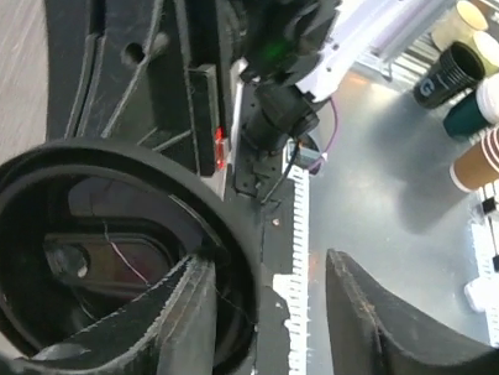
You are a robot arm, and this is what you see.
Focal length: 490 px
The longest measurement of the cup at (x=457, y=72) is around 132 mm.
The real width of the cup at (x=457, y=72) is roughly 73 mm.
